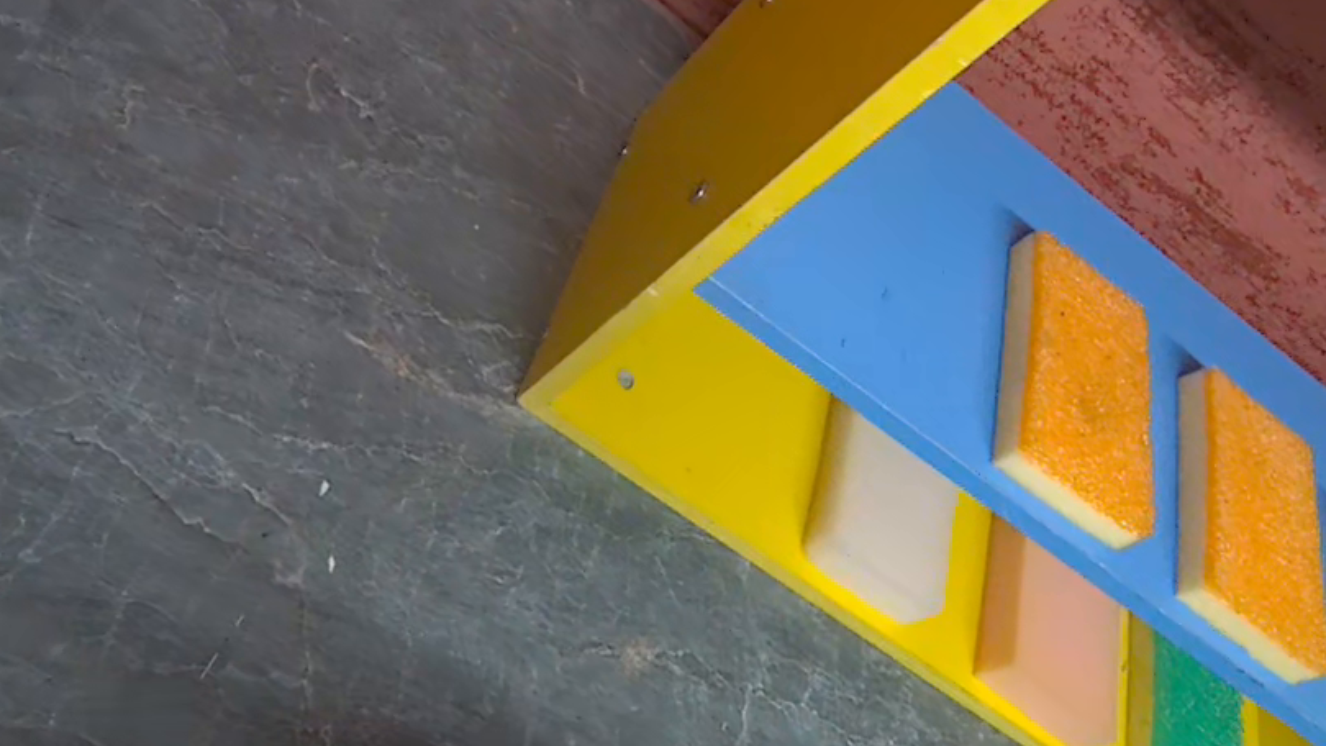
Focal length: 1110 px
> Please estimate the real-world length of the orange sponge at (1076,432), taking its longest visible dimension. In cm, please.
Probably 11.9cm.
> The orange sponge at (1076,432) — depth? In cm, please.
Estimated at 45.5cm.
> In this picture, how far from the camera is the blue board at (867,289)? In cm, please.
Depth: 46.0cm.
